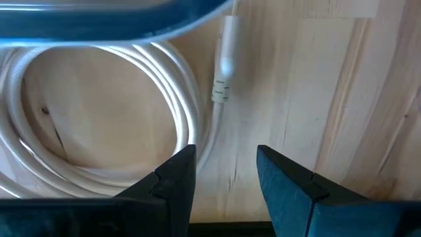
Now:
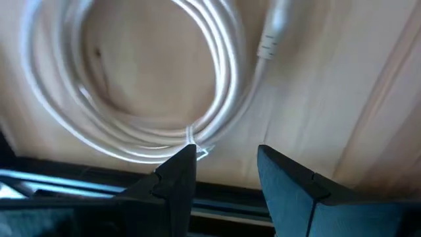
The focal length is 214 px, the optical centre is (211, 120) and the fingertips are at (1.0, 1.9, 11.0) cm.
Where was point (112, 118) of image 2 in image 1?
[63, 172]
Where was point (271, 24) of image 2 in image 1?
[220, 71]
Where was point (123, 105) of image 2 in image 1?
[82, 160]
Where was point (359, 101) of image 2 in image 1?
[319, 125]
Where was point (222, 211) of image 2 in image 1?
out of view
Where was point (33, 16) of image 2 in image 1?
out of view
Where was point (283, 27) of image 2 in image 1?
[231, 71]
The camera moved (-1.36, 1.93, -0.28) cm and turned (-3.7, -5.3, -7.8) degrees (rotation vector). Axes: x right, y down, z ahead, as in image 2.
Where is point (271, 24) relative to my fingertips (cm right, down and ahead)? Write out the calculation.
In image 1: (220, 71)
Lens distortion: small
With the camera's turn undone = (220, 71) rotated by (3.7, 5.3, 7.8) degrees = (248, 59)
Disparity in y = 59 - 24 = 35 px
Pixels from centre = 59 - 120 = -61 px
Depth = (focal length * move down - pixels from centre * move ahead) / disparity = (214 * 1.93 - (-61) * (-0.28)) / 35 = (413.02 - 17.08) / 35 = 395.94 / 35 = 11.3 cm
Right of the camera = (x - centre x) * depth / focal length = (271 - 211) * 11.3 / 214 = 3.2 cm
Down from the camera = (y - centre y) * depth / focal length = (24 - 120) * 11.3 / 214 = -5.1 cm
From the fingertips = (right, down, depth) - fingertips = (3.2, -5.1, 11.3) - (1.0, 1.9, 11.0) = (2.2, -7.0, 0.3) cm
Between the fingers? no
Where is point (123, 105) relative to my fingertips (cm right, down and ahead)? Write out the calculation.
In image 1: (82, 160)
Lens distortion: small
With the camera's turn undone = (82, 160) rotated by (3.7, 5.3, 7.8) degrees = (105, 129)
Disparity in y = 129 - 105 = 24 px
Pixels from centre = 129 - 120 = 9 px
Depth = (focal length * move down - pixels from centre * move ahead) / disparity = (214 * 1.93 - 9 * (-0.28)) / 24 = (413.02 - (-2.52)) / 24 = 415.54 / 24 = 17.3 cm
Right of the camera = (x - centre x) * depth / focal length = (123 - 211) * 17.3 / 214 = -7.1 cm
Down from the camera = (y - centre y) * depth / focal length = (105 - 120) * 17.3 / 214 = -1.2 cm
From the fingertips = (right, down, depth) - fingertips = (-7.1, -1.2, 17.3) - (1.0, 1.9, 11.0) = (-8.1, -3.1, 6.3) cm
Between the fingers? no
